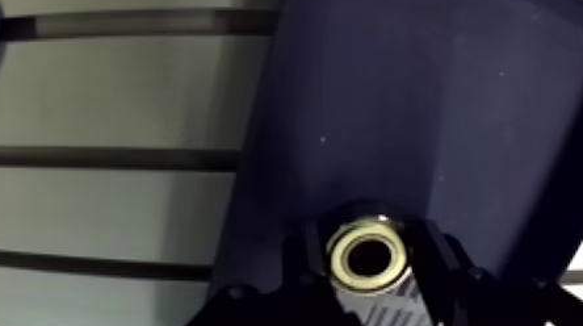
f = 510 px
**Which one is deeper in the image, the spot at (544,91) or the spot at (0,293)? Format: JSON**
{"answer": "spot at (0,293)"}

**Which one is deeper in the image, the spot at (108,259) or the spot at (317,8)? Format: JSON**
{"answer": "spot at (108,259)"}

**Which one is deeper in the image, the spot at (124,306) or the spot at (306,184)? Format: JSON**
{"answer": "spot at (124,306)"}

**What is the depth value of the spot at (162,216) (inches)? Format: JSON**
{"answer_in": 7.4}

